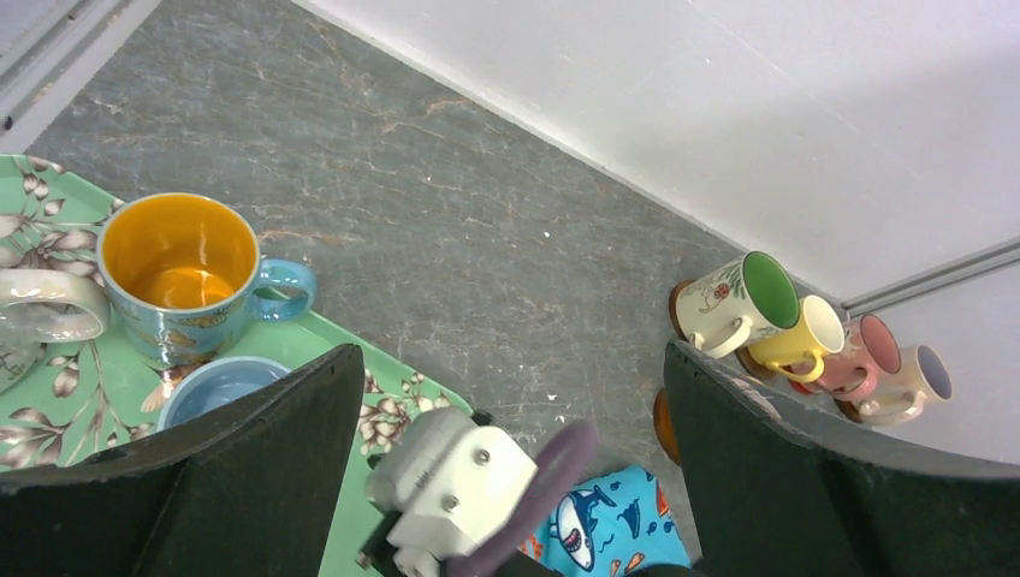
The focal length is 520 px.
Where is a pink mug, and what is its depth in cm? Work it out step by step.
Position in the image: (865, 360)
Endpoints: (839, 398), (886, 327)
Apparent size = sqrt((886 - 839)^2 + (398 - 327)^2) = 85 px
Real size: about 12.0 cm
Distance = focal length * real size / apparent size = 520 * 12.0 / 85 = 73.4 cm
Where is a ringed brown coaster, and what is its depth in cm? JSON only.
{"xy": [685, 283], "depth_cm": 73.1}
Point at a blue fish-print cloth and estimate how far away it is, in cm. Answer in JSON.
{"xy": [606, 535], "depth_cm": 47.2}
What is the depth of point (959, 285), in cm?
83.8
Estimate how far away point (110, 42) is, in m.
0.469
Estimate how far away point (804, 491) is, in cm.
7.6
